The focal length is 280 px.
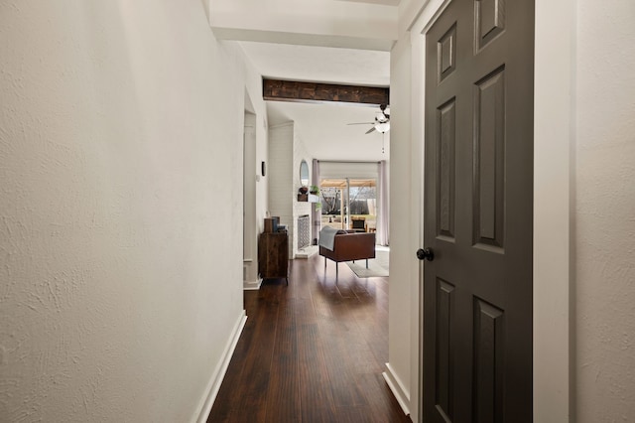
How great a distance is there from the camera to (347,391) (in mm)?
1698

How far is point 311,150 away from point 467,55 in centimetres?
664

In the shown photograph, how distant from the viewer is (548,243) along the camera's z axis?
0.70 m

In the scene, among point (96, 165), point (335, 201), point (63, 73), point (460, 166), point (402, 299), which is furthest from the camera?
point (335, 201)

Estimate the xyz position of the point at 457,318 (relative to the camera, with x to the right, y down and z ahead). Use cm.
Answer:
(57, 44, 112)

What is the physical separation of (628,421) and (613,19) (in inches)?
32.5

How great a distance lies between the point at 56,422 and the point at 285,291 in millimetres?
3142

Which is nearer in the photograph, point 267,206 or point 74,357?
point 74,357

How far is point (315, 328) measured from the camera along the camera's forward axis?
8.39 ft

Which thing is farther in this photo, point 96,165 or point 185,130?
point 185,130

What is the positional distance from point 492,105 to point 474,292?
664mm

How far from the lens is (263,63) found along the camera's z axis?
3303 millimetres

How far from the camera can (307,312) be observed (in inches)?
115

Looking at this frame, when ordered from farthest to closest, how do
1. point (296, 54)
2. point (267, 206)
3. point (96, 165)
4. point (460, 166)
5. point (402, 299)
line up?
point (267, 206) → point (296, 54) → point (402, 299) → point (460, 166) → point (96, 165)

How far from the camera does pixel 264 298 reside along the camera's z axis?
3.36 meters

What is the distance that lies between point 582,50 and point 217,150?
175 centimetres

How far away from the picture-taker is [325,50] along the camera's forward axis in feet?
9.42

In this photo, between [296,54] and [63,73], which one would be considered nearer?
[63,73]

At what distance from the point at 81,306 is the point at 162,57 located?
2.90 ft

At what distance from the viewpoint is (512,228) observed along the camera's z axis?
0.84 metres

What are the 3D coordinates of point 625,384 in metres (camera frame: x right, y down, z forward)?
(0.63, 0.35, 0.56)

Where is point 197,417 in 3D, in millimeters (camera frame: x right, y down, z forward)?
(-596, 1027, 1373)

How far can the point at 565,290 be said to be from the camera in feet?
2.17
